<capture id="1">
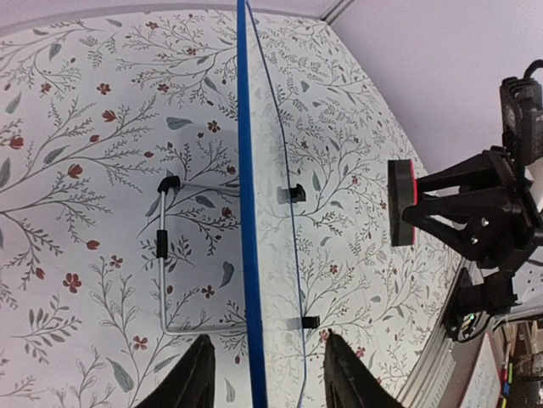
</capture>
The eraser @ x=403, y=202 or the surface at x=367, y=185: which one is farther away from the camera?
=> surface at x=367, y=185
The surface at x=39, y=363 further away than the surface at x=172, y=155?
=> No.
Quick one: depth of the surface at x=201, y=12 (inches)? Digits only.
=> 16.3
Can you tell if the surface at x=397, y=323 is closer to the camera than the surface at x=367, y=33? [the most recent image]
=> Yes.
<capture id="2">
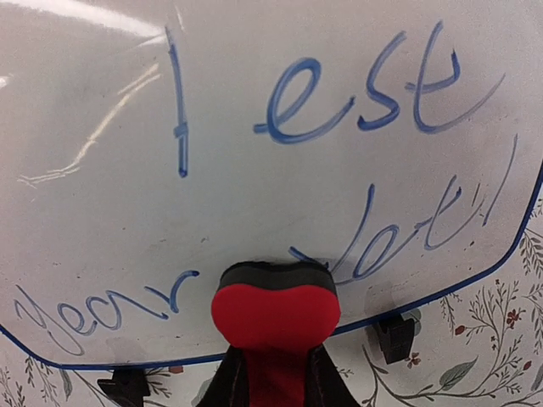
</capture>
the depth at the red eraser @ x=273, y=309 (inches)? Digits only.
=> 3.1
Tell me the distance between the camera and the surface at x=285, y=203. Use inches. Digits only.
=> 3.3
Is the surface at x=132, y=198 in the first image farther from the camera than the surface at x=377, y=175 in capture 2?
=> Yes.
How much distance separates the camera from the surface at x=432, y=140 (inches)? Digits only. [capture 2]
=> 3.2
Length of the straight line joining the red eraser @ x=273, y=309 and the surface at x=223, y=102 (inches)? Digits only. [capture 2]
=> 2.3
